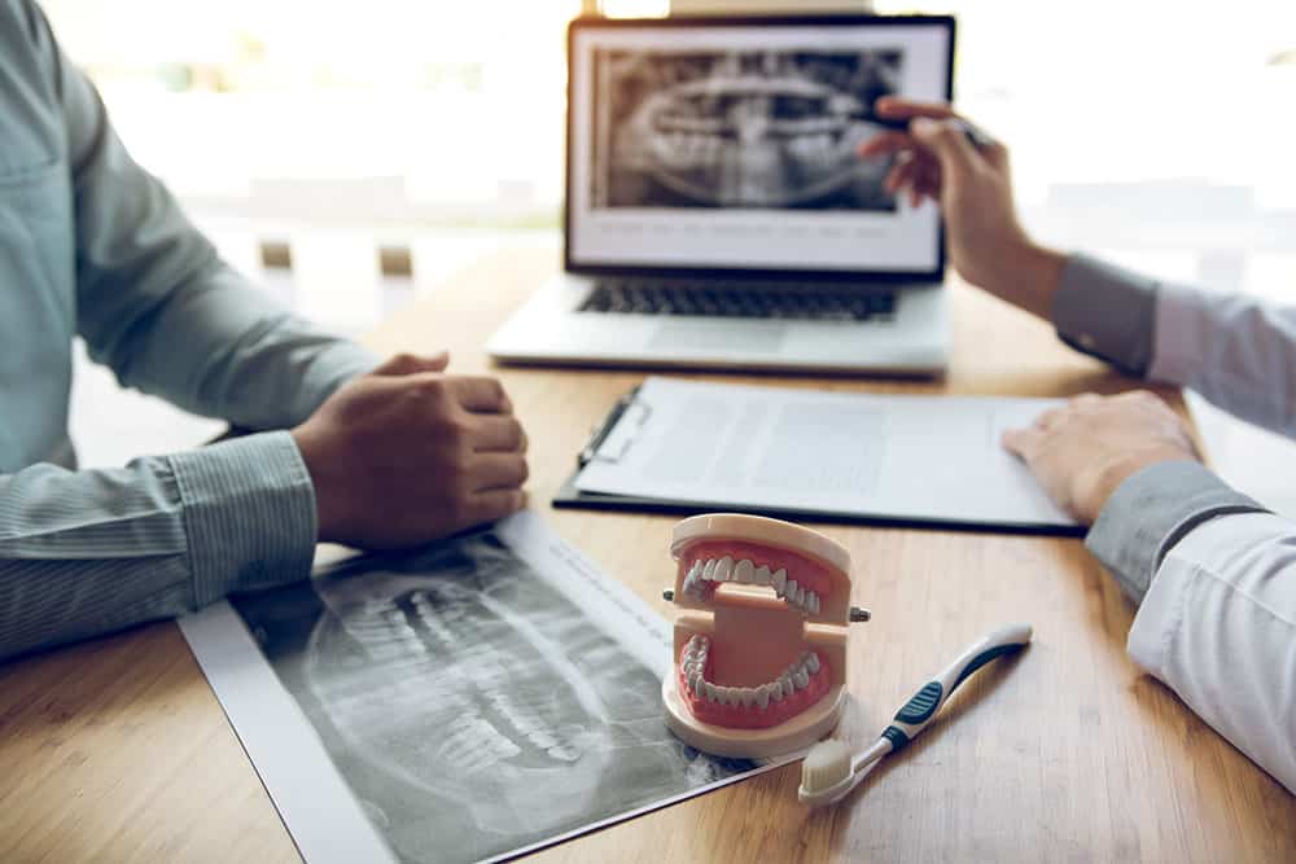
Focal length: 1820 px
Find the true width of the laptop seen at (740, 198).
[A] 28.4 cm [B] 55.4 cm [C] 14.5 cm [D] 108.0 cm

A

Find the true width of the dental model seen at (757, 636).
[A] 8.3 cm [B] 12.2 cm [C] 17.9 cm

A

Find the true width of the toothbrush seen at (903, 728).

1.2 cm

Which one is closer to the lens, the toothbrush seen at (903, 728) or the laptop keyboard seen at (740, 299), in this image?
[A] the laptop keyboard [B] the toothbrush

B

